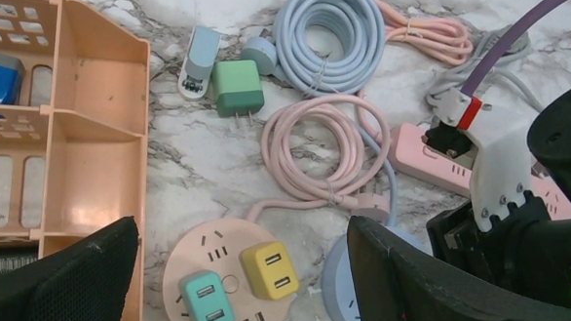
Along the camera's axes, how far is it from the teal plug at 203,300 to the yellow plug at 270,270 in each of left/right, up/down and forward/back? (in m)
0.046 right, then 0.016 up, then 0.017 forward
Does the green plug at 239,91 have a width smaller than 0.1 meters? Return a boolean.
true
The yellow plug at 270,270 remains still. In the picture, must the green plug at 239,91 travel down or up to get to it?
down
